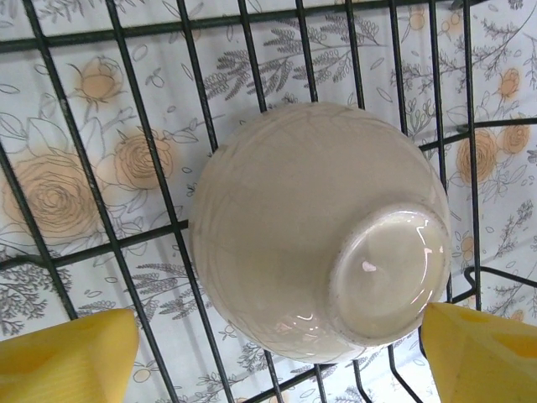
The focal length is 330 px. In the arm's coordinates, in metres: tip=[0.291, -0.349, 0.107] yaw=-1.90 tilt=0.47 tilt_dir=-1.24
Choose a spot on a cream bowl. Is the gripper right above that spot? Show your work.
Cream bowl: at (319, 230)
Going straight down, the gripper lands at: (259, 299)
Gap right in the picture ≈ 0.016 m
Gap up in the picture ≈ 0.024 m
Picture right, in the arm's axes = (cos(yaw), sin(yaw)) = (cos(-1.90), sin(-1.90)) = (-0.323, -0.946)
Picture up, in the arm's axes = (-sin(yaw), cos(yaw)) = (0.946, -0.323)
Move = gap right × picture right + gap up × picture up = 0.016 × (-0.323, -0.946) + 0.024 × (0.946, -0.323) = (0.018, -0.023) m
Goal = tip + move = (0.291, -0.349) + (0.018, -0.023) = (0.309, -0.372) m
Distance to move = √(0.018² + (-0.023)²) = 0.029 m
Lined up (within 0.02 m)? 0.029 ≥ 0.02, so no
